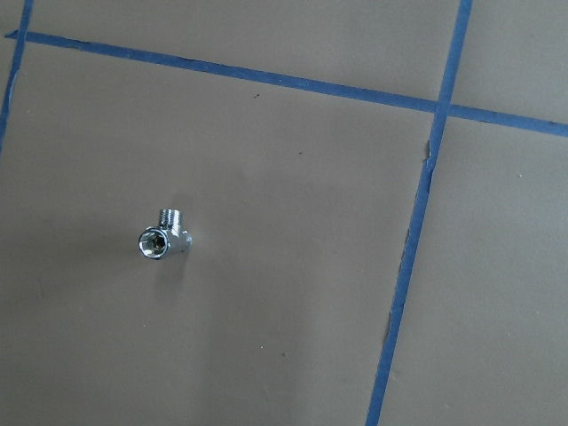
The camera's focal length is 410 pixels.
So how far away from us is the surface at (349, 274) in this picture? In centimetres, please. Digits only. 35.5
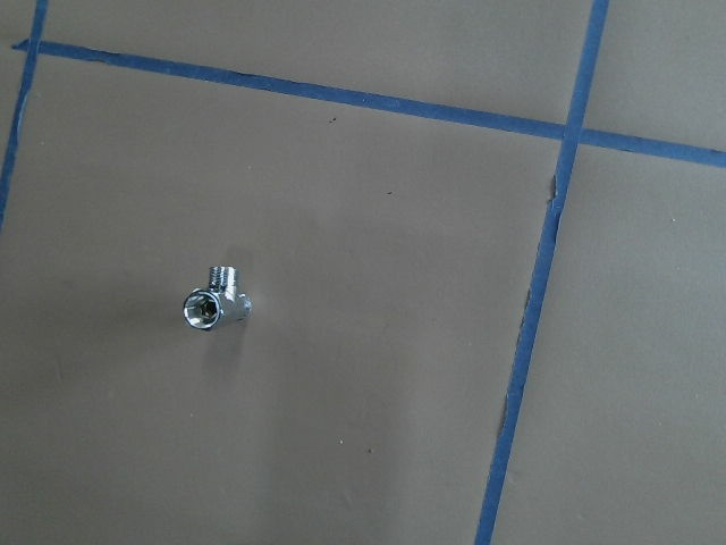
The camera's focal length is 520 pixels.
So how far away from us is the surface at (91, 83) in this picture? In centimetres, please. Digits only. 39.0
